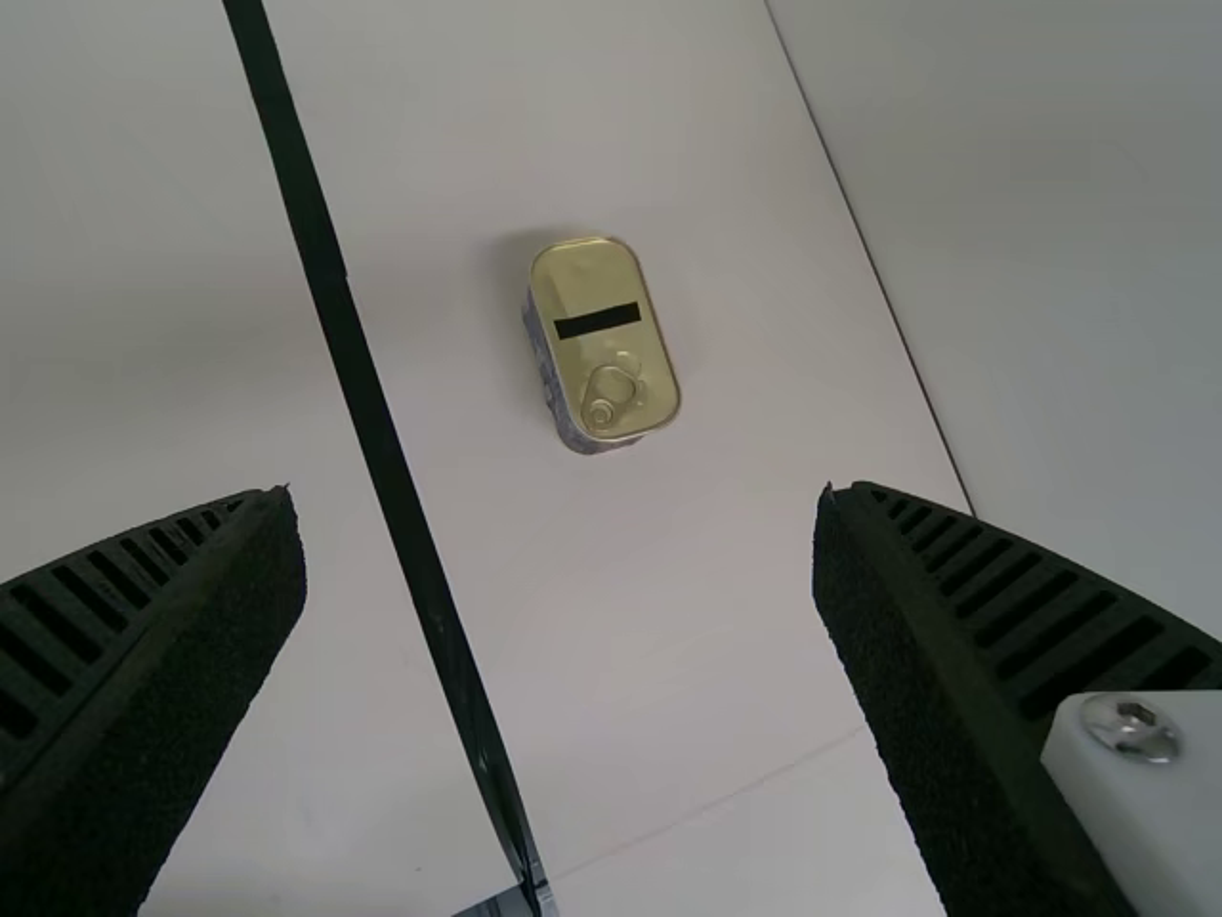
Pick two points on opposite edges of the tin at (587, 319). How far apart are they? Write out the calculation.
Physical size ≈ 10.4 cm
Edge pixels: (562, 241), (629, 444)
Apparent size = √((629 − 562)² + (444 − 241)²) = 214 px
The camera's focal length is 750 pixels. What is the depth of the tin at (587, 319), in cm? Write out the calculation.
Depth = focal length × physical size / apparent size = 750 × 10.4 / 214 = 36.4 cm
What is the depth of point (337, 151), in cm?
39.3
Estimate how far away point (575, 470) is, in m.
0.39
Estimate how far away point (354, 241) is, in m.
0.39
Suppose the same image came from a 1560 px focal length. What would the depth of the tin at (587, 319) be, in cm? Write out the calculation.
Depth = focal length × physical size / apparent size = 1560 × 10.4 / 214 = 75.8 cm
